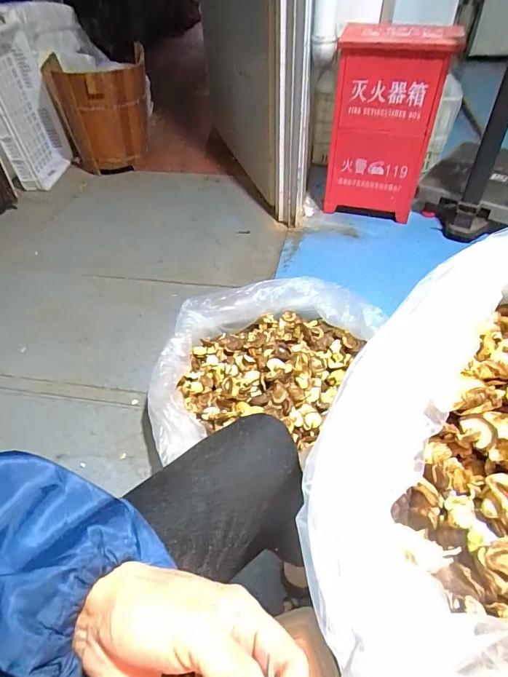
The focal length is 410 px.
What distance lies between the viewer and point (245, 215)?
1.588 meters

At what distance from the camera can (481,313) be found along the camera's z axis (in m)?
0.426

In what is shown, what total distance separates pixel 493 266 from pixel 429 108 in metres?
1.043

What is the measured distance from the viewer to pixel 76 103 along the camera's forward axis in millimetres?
1716

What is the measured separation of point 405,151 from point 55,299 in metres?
1.248

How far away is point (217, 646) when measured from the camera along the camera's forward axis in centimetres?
19.4

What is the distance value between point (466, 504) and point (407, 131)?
1297 millimetres

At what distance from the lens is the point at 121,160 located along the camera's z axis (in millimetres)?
1915

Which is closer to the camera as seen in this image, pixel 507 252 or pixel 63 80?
pixel 507 252

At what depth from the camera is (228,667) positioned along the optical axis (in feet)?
0.617

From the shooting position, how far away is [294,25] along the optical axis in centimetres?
122.7

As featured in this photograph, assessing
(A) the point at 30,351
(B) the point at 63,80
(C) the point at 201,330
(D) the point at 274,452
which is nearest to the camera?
(D) the point at 274,452

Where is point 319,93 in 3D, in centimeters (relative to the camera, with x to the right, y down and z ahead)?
(24.8, -92.4, 154.5)

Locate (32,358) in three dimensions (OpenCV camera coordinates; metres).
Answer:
(-0.620, 0.056, 1.147)

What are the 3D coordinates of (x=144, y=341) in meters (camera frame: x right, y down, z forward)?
(-0.310, 0.007, 1.158)

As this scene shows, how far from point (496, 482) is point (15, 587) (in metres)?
0.333

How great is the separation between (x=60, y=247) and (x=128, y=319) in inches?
20.81

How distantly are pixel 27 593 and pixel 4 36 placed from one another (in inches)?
90.09

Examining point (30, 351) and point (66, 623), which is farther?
point (30, 351)

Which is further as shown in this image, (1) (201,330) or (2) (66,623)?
(1) (201,330)

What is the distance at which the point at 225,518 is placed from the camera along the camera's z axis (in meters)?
0.367

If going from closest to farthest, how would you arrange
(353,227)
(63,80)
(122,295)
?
1. (122,295)
2. (353,227)
3. (63,80)

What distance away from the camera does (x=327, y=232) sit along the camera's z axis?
1.482 m
